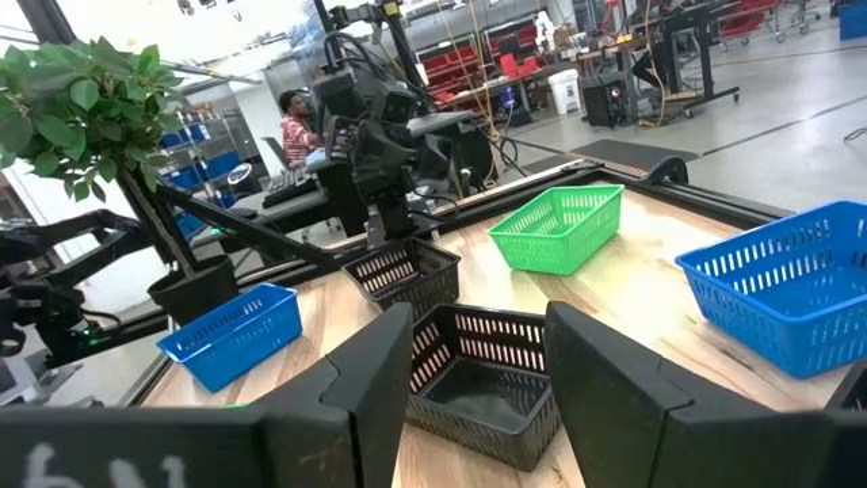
Operator: please estimate depth for the black basket at pixel [480, 384]
(A) 14.7 inches (B) 8.5 inches
Robot: A
